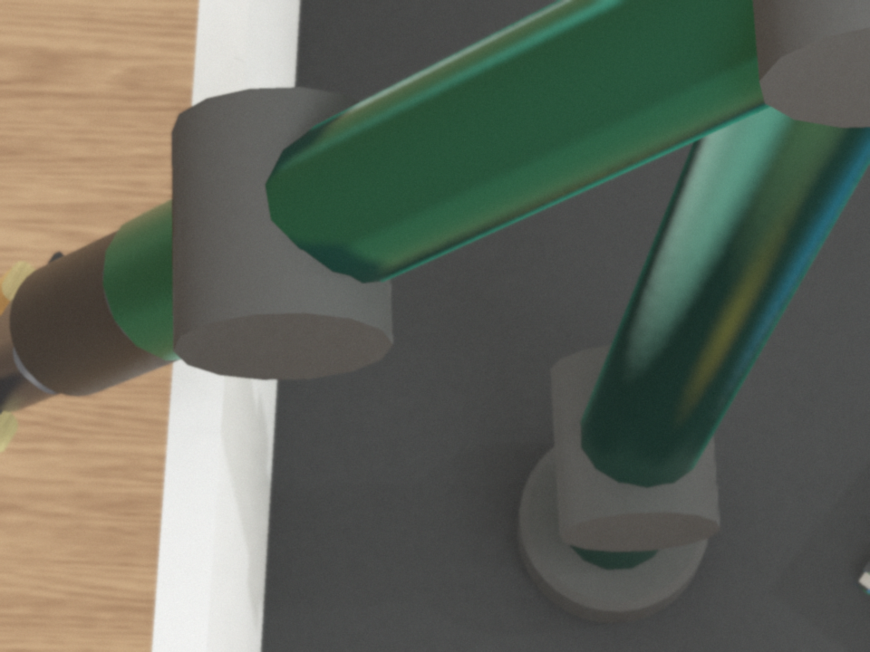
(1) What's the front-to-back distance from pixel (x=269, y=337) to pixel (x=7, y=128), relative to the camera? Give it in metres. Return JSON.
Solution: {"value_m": 1.42}
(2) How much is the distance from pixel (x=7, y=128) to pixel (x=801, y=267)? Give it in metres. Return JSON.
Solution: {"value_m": 1.45}
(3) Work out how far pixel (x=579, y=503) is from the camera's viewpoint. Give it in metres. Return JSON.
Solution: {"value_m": 1.20}
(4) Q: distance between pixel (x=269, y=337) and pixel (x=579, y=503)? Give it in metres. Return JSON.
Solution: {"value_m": 0.34}
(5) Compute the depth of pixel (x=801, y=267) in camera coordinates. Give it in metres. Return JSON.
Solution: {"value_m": 0.94}
